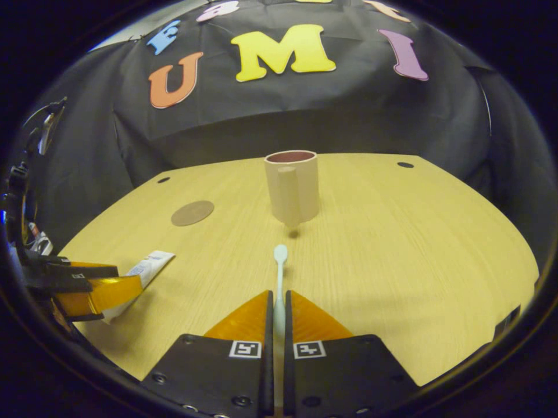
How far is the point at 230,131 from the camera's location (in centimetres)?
59.9

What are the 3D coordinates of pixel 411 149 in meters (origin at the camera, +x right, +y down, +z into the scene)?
(0.497, -0.258, 0.531)

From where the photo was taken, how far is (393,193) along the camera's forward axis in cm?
32.6

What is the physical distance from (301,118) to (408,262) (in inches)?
22.07

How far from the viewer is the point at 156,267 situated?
21.3cm

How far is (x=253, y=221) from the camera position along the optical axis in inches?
11.83

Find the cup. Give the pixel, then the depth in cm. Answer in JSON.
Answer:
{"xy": [293, 185], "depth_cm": 21.3}

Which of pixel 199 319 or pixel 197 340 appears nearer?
pixel 197 340

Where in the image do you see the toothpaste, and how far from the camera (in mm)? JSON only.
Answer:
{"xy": [153, 263], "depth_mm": 217}

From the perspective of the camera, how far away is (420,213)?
25.7 cm

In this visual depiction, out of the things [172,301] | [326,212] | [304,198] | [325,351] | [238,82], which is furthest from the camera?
[238,82]

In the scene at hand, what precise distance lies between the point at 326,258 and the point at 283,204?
9.2 cm

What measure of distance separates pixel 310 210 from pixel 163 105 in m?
0.795

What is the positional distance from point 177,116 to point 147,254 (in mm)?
636

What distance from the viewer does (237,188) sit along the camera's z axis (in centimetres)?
42.8

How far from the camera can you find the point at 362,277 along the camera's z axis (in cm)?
17.8

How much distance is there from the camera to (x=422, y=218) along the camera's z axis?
24.5cm

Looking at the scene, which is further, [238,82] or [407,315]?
[238,82]

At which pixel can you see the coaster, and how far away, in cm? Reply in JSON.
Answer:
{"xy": [192, 213], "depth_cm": 34.8}

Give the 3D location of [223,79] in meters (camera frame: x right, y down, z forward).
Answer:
(-0.204, -0.546, 0.499)

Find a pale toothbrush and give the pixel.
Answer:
(280, 273)
